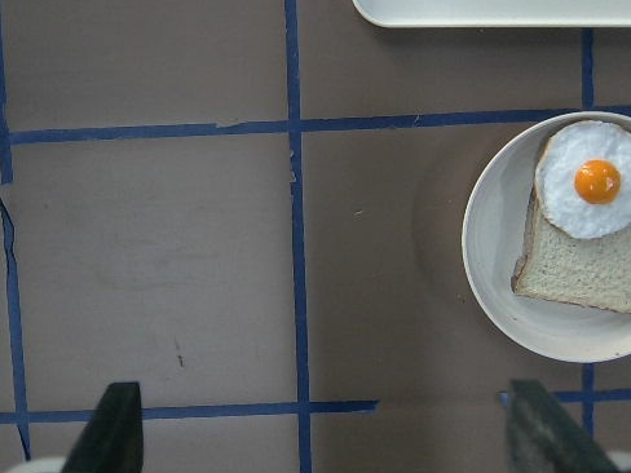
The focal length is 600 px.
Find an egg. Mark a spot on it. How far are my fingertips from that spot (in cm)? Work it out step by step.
Where the fingertips would meet: at (318, 396), depth: about 16.0 cm
Egg: at (595, 172), depth: about 45.9 cm
Forward = object depth - fingertip depth = 45.9 - 16.0 = 29.9 cm
Right of the fingertips: about 23.4 cm
Down from the fingertips: about -6.3 cm
Distance = sqrt(forward^2 + right^2 + down^2) = sqrt(29.9^2 + 23.4^2 + (-6.3)^2) = 38.5 cm
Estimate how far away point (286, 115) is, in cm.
48.9
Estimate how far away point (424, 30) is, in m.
0.483
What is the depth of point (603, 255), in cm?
47.7
